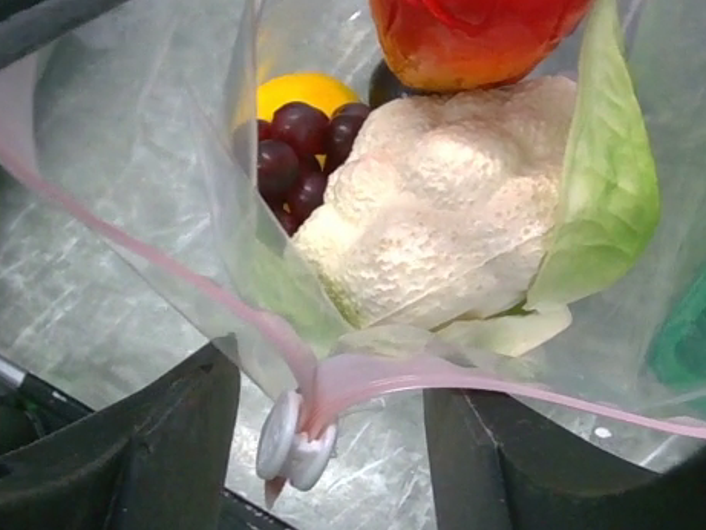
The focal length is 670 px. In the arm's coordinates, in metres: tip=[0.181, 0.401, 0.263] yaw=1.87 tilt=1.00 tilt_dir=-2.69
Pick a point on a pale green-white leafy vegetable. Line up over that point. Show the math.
Pale green-white leafy vegetable: pixel (486, 218)
Spot straight below the gripper: (447, 350)
Error right in the picture ≈ 0.034 m
Error up in the picture ≈ 0.035 m
Picture right, in the arm's axes = (cos(yaw), sin(yaw)) = (cos(1.87), sin(1.87)) = (-0.295, 0.956)
Picture up, in the arm's axes = (-sin(yaw), cos(yaw)) = (-0.956, -0.295)
Move = error right * picture right + error up * picture up = 0.034 * (-0.295, 0.956) + 0.035 * (-0.956, -0.295) = (-0.043, 0.022) m
Goal = tip + move = (0.181, 0.401) + (-0.043, 0.022) = (0.138, 0.423) m
Distance to move = sqrt((-0.043)^2 + 0.022^2) = 0.048 m
Already lined up (within 0.02 m)? 0.048 >= 0.02, so no
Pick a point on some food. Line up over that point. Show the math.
Food: pixel (477, 6)
Spot straight below the gripper: (447, 350)
Error right in the picture ≈ 0.033 m
Error up in the picture ≈ 0.083 m
Picture right, in the arm's axes = (cos(yaw), sin(yaw)) = (cos(1.87), sin(1.87)) = (-0.295, 0.956)
Picture up, in the arm's axes = (-sin(yaw), cos(yaw)) = (-0.956, -0.295)
Move = error right * picture right + error up * picture up = 0.033 * (-0.295, 0.956) + 0.083 * (-0.956, -0.295) = (-0.089, 0.007) m
Goal = tip + move = (0.181, 0.401) + (-0.089, 0.007) = (0.092, 0.408) m
Distance to move = sqrt((-0.089)^2 + 0.007^2) = 0.089 m
Already lined up (within 0.02 m)? 0.089 >= 0.02, so no
